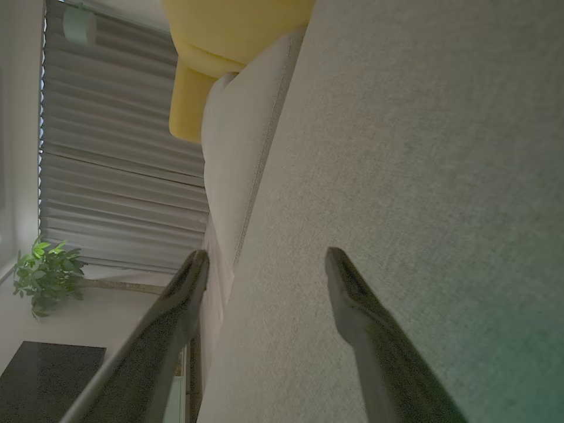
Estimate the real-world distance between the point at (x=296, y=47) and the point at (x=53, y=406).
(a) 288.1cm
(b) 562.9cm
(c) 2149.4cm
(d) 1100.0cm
a
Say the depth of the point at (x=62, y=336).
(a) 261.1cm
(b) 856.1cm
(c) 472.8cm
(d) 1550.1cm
a
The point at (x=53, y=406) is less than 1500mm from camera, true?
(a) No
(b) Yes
a
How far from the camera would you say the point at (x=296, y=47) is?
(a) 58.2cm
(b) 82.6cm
a
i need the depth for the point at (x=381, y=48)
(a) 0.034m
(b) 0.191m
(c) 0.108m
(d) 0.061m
b
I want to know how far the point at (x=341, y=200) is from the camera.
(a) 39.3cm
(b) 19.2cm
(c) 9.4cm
b
